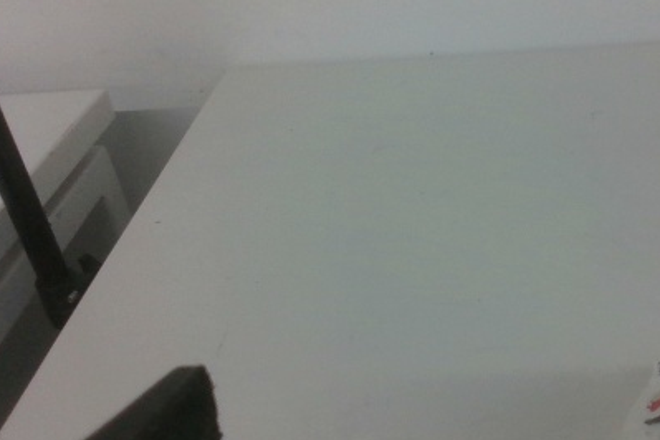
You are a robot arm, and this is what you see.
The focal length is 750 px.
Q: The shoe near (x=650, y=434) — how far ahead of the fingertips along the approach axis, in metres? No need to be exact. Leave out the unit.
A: 0.13
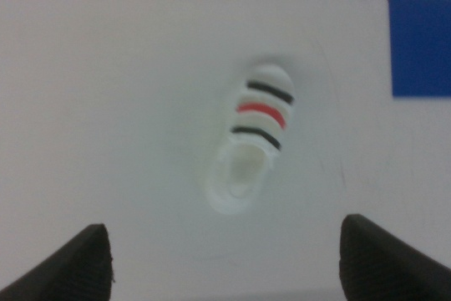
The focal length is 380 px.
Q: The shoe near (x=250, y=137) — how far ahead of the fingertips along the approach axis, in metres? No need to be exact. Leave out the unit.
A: 0.19
